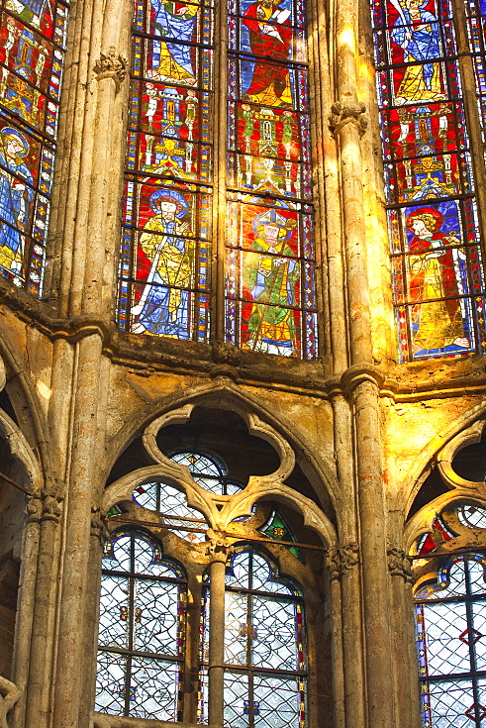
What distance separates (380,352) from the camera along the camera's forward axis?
1941 centimetres

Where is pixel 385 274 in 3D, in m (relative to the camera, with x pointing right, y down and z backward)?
(1.36, -0.85, -20.07)

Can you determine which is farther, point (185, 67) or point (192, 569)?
point (185, 67)

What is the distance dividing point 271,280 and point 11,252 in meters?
2.64

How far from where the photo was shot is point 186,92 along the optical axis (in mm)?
21212

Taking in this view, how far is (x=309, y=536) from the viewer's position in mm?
18739

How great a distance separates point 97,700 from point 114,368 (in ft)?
9.97

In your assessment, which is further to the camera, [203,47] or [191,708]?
[203,47]

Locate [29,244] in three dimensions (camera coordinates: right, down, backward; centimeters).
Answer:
(-195, -109, -1912)

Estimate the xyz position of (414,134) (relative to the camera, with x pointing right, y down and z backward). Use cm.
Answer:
(173, -232, -2127)

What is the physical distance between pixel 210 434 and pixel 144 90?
396 centimetres

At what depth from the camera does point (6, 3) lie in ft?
66.9

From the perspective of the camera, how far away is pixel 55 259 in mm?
19080

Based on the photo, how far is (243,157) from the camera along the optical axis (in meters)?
20.9

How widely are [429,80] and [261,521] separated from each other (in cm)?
549

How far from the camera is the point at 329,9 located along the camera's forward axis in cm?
2173

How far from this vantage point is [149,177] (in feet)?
66.8

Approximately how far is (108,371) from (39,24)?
412 centimetres

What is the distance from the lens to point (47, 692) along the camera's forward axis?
1626 cm

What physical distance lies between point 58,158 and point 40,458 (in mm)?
3489

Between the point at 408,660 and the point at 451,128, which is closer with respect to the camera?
the point at 408,660
